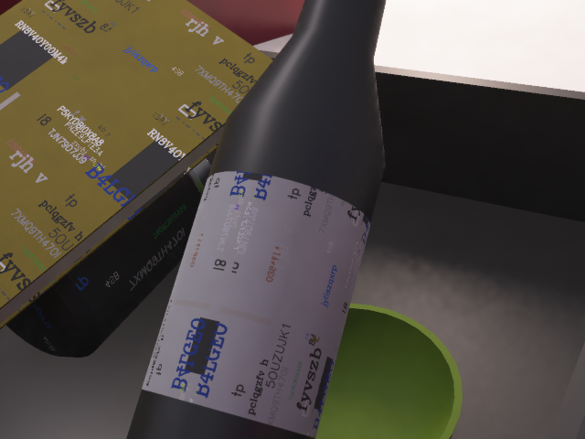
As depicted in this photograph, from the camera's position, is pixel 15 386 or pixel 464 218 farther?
pixel 464 218

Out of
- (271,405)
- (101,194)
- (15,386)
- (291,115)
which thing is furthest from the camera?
(15,386)

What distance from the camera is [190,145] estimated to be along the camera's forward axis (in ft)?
1.176

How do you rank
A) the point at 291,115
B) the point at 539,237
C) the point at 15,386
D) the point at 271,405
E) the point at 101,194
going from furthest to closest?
the point at 539,237 > the point at 15,386 > the point at 101,194 > the point at 291,115 > the point at 271,405

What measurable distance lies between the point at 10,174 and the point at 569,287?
0.264 metres

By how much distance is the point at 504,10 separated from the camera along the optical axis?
65.6 centimetres

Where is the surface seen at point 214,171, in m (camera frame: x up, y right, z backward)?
(0.016, -0.027, -0.281)

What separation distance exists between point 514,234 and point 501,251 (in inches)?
0.60

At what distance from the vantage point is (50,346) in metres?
0.387

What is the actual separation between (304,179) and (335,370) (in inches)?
4.96

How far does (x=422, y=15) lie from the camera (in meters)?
0.669

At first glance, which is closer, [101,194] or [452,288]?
[101,194]

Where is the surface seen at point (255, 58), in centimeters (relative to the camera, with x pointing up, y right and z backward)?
(7.5, -1.7, -38.2)

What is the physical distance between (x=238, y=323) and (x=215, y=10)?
431 mm

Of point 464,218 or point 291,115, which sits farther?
point 464,218

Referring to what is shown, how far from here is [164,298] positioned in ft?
1.390

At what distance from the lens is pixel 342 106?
275mm

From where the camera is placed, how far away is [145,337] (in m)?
0.402

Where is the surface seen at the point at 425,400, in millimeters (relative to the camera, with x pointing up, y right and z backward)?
(-74, 54, -335)

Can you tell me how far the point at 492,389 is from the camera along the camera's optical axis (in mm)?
349

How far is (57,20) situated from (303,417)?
0.253 m

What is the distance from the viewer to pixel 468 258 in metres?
0.418

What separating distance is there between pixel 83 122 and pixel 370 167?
155 millimetres
